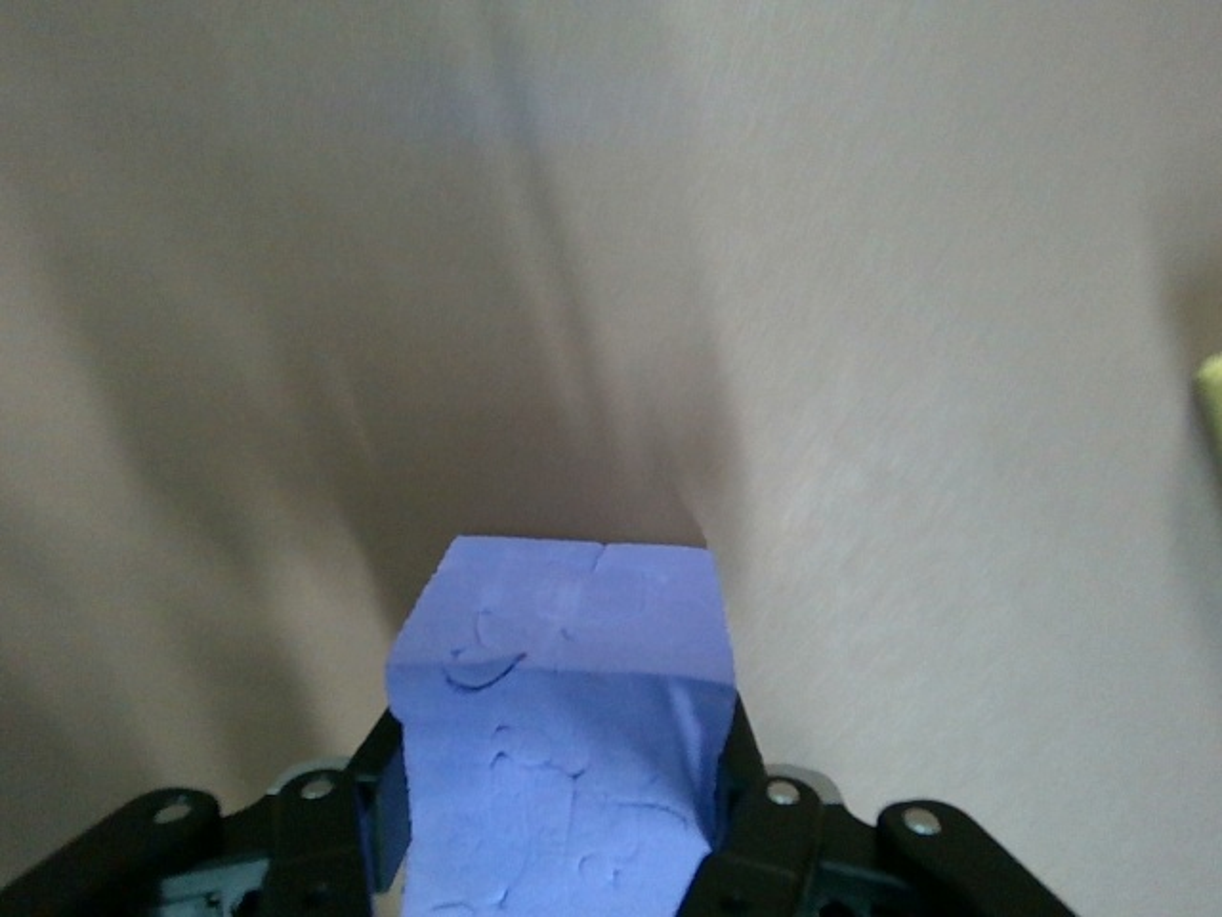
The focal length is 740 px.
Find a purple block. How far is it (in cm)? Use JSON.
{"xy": [562, 669], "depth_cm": 12.5}
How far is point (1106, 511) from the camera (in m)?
0.172
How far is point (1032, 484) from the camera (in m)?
0.171
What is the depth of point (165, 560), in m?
0.187
